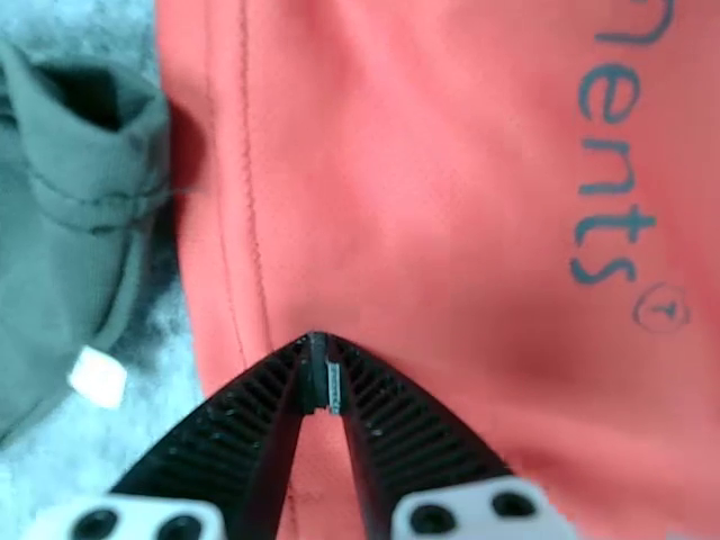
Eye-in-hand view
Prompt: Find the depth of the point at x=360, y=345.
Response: About 4.7 inches

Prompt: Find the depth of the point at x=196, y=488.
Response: About 3.1 inches

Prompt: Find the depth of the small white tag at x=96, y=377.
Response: About 4.6 inches

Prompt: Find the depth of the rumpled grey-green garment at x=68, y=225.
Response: About 3.3 inches

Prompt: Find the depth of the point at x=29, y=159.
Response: About 3.2 inches

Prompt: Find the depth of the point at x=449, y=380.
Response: About 4.8 inches

